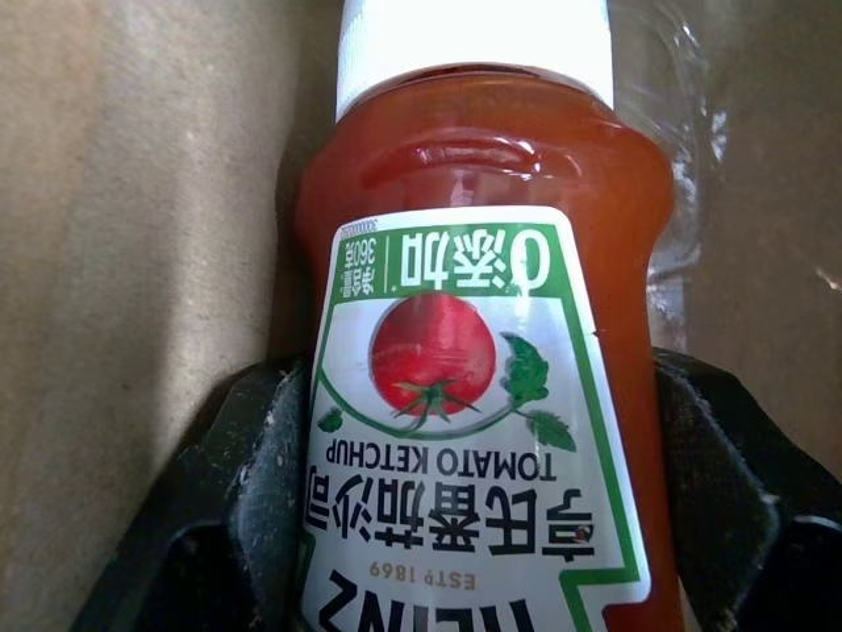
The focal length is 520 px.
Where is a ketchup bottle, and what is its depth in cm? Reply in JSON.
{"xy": [479, 381], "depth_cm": 6.7}
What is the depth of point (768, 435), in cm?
6.4
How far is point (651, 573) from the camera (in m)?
0.066
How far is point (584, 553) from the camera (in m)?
0.064
